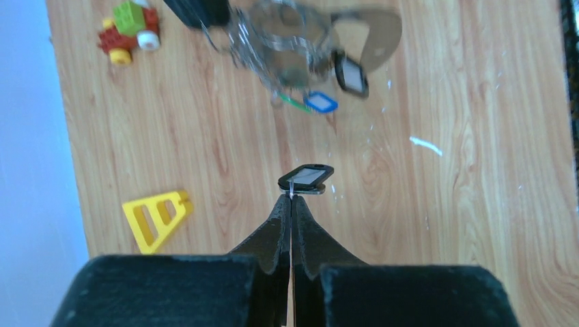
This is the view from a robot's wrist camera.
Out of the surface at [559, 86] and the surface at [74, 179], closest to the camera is the surface at [559, 86].
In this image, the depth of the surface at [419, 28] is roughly twenty-eight centimetres.
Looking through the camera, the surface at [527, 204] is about twenty-six centimetres away.
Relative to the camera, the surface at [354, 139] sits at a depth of thirty-two centimetres.
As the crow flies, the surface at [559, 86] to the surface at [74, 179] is seventy-two centimetres.
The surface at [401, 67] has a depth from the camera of twenty-nine centimetres.
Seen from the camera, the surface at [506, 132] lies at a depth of twenty-six centimetres.
